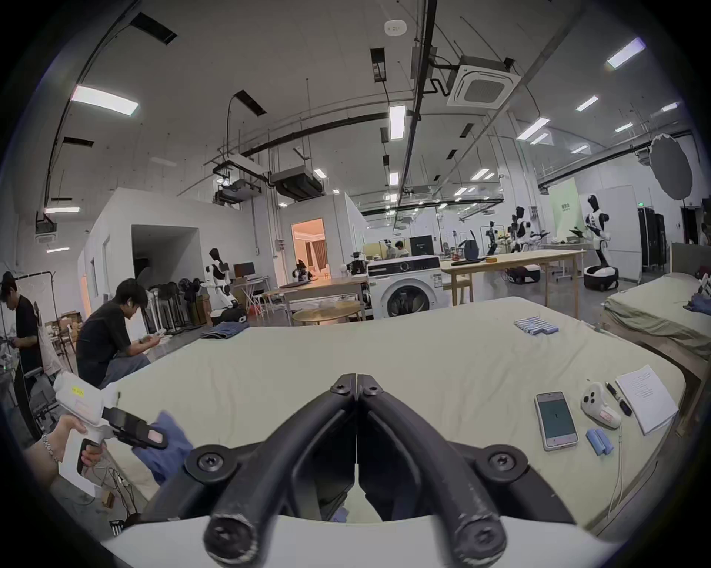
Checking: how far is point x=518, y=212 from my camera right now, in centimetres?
Maybe 328.9 centimetres.

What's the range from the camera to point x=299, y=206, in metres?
I'd estimate 6.654 metres.

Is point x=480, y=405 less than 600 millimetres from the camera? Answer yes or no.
Yes.

